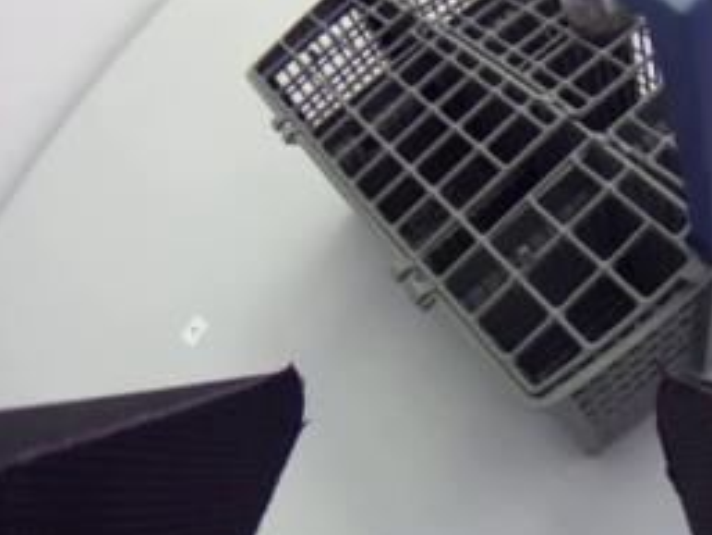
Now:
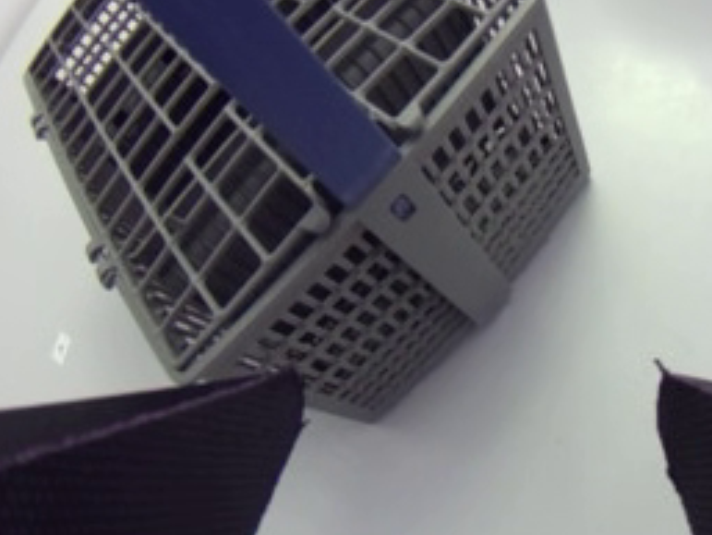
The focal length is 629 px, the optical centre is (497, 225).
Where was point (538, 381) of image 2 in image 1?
hidden
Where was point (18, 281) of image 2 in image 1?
[147, 254]
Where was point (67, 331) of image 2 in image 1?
[203, 313]
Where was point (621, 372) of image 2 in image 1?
out of view
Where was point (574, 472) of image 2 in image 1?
out of view
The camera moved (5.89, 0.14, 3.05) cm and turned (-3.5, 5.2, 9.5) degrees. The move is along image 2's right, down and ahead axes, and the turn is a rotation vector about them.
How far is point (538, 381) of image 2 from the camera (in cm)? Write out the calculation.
Match in image 1: hidden, so can't triangulate
Depth by eye: about 24.1 cm
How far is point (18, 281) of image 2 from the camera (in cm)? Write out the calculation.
Match in image 1: (147, 254)
Lens distortion: too large to triangulate
Depth by eye: about 35.6 cm
